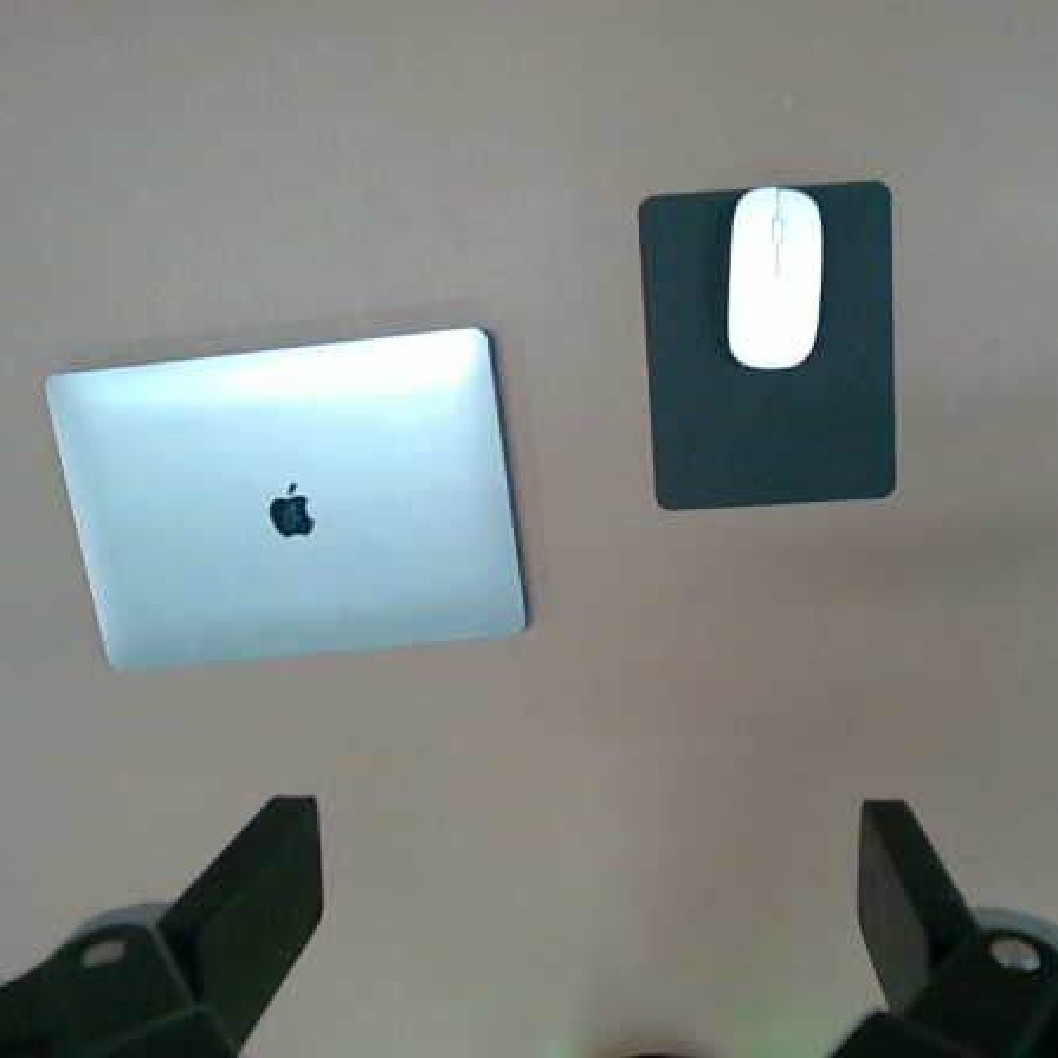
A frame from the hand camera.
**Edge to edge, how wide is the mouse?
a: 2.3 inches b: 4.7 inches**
a

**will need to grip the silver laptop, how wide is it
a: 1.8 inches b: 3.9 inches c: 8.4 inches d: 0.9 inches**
c

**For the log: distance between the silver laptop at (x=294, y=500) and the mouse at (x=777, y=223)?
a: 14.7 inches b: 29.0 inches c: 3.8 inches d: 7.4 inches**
a

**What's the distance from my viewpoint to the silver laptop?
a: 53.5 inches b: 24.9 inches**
b

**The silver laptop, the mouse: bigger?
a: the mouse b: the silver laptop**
b

